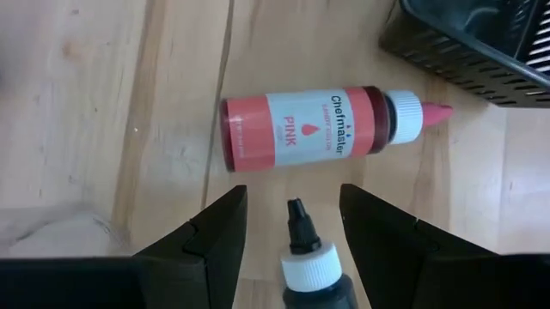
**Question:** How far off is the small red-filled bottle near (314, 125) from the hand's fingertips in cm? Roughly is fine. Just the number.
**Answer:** 4

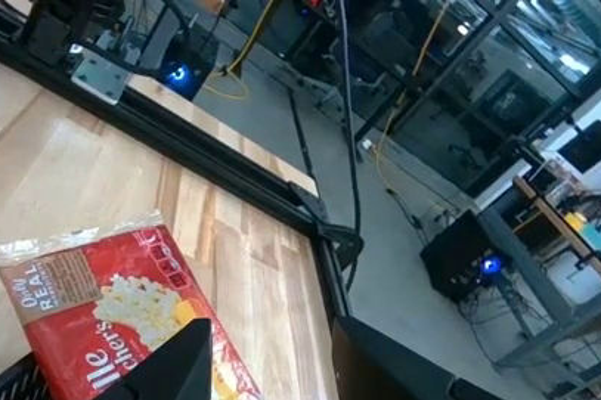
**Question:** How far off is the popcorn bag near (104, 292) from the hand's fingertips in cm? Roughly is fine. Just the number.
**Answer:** 15

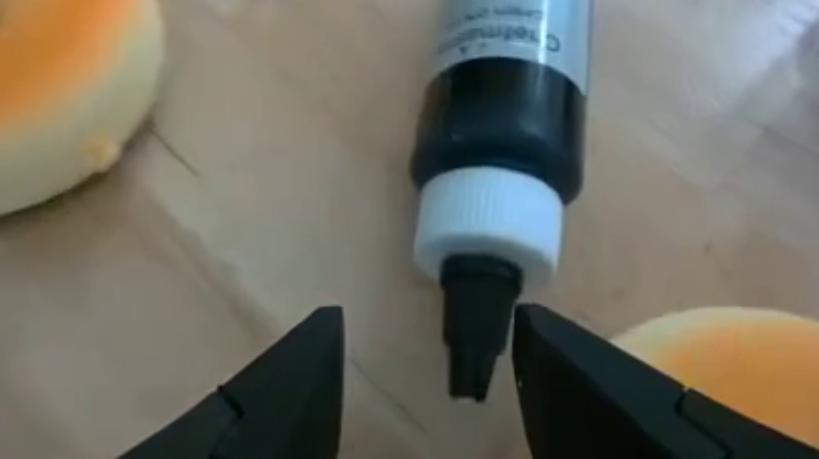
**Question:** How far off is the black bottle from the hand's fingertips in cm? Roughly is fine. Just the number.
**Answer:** 4

